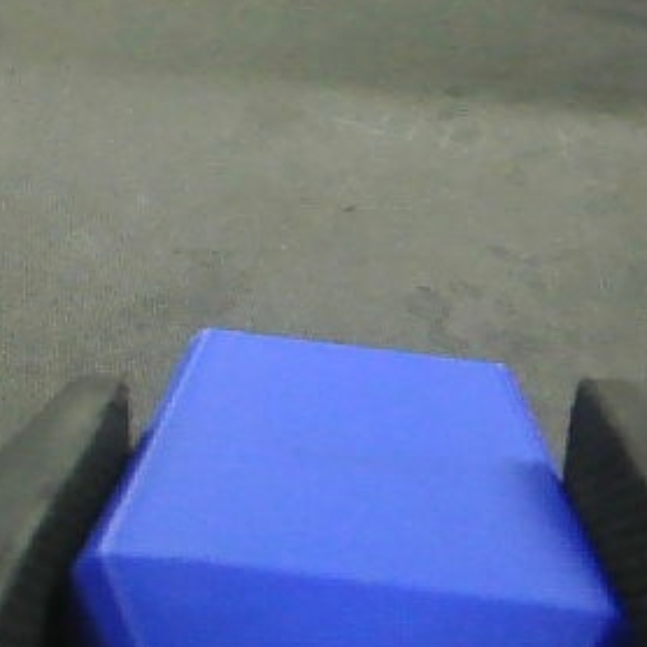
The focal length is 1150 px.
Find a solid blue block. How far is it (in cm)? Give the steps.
Pixel: (338, 573)
Opposite edges: (84, 551), (587, 551)
Size in pixels = 587 - 84 = 503 px
Real size ~ 4.2 cm
Depth = focal length * real size / size in pixels = 1150 * 4.2 / 503 = 9.6 cm
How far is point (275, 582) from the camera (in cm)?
8.9
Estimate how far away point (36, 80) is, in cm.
67.0
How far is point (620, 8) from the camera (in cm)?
82.5
